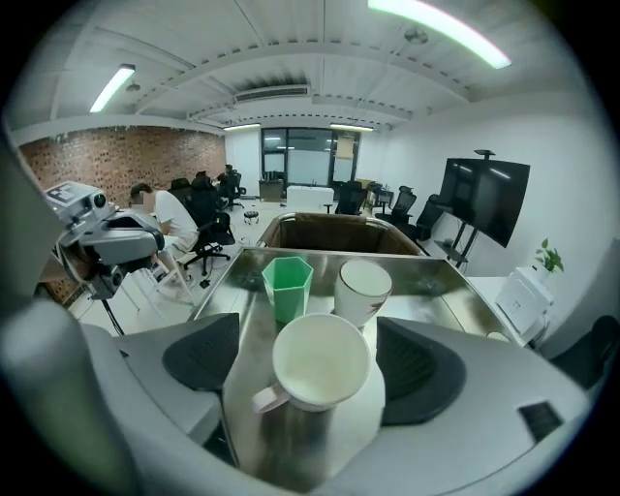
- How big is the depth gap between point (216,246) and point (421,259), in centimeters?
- 173 centimetres.
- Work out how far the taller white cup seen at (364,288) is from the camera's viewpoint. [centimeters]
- 17 centimetres.
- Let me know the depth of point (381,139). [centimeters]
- 378 centimetres.
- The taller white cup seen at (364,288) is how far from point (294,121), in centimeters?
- 559 centimetres.
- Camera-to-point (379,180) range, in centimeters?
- 439 centimetres.
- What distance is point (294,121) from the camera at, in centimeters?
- 393 centimetres.
